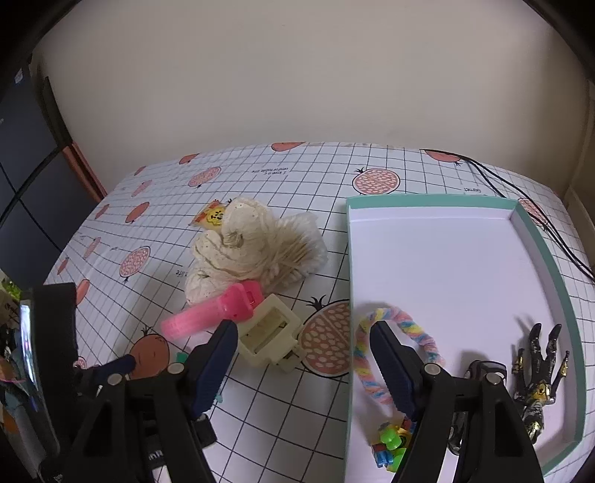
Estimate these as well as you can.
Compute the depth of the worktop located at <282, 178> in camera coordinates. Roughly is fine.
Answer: 328 mm
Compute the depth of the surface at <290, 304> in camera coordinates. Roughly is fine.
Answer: 199 mm
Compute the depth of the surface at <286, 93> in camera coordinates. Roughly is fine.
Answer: 364 mm
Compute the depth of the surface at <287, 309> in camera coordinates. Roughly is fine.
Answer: 167 mm
